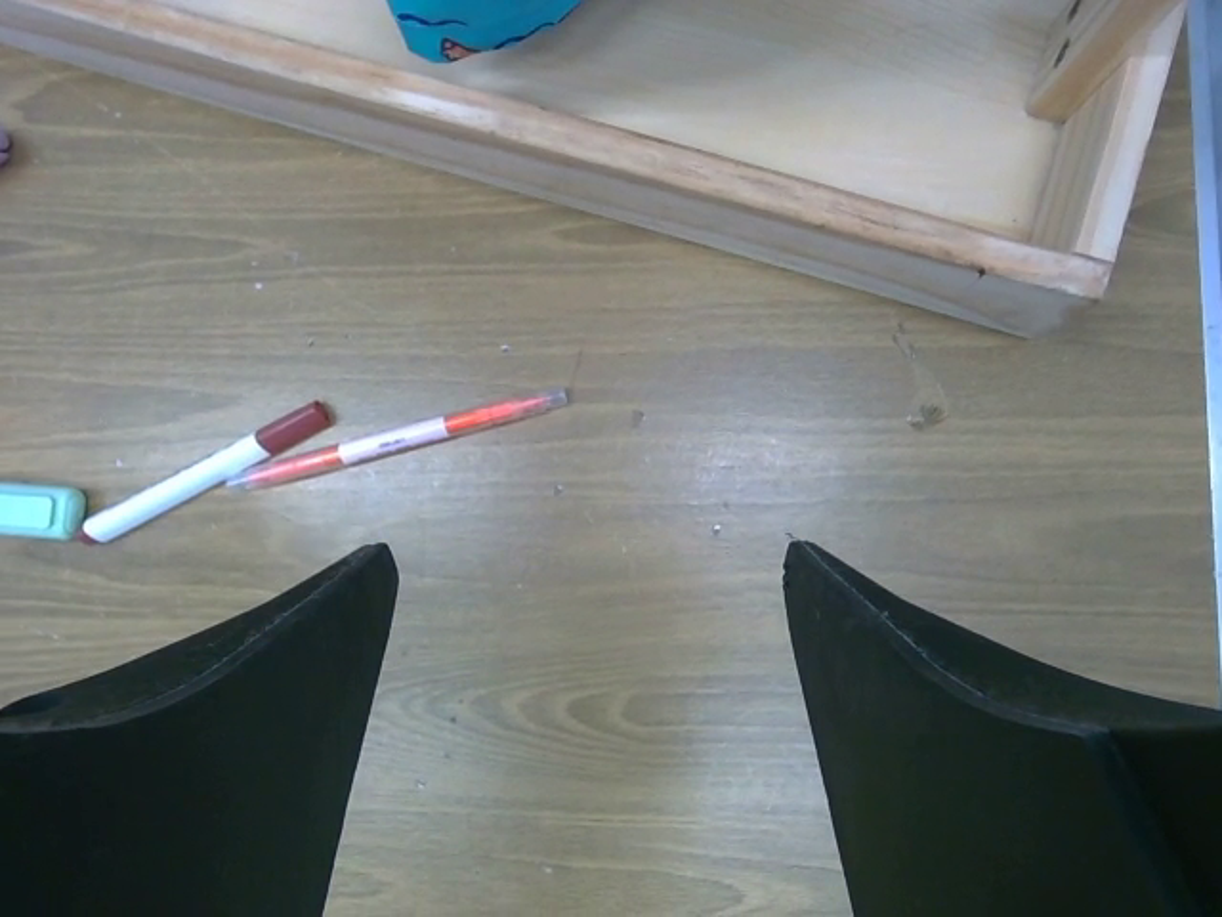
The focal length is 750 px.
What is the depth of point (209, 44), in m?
0.30
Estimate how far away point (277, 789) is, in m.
0.10
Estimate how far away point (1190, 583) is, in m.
0.31
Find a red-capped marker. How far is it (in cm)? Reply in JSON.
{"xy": [308, 421], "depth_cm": 33.2}
